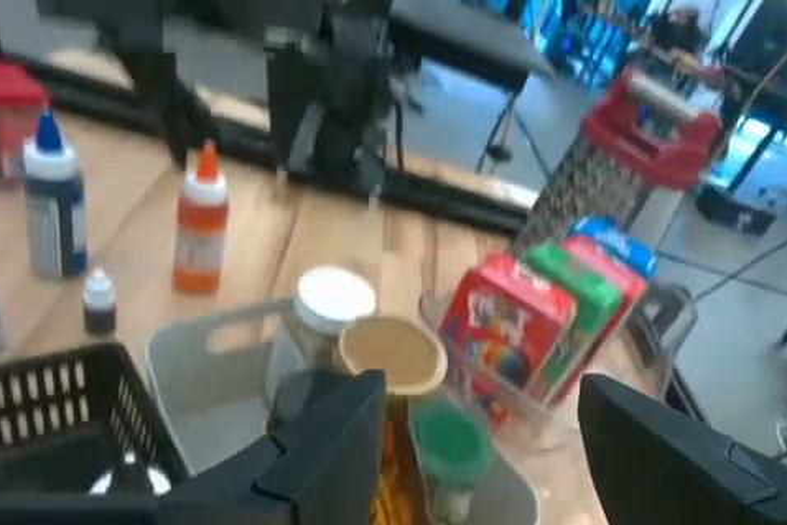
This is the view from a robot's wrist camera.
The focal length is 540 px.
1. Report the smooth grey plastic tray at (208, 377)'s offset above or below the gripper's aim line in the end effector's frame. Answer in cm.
It's 10 centimetres down in the gripper's frame.
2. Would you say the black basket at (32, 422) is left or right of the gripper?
Pretty sure it's left.
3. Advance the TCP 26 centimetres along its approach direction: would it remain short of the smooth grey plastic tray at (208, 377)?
No.
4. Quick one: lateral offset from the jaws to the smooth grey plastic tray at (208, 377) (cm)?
Estimate: 15 centimetres to the left.
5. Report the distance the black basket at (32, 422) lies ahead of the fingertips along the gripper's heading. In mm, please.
About 146 millimetres.
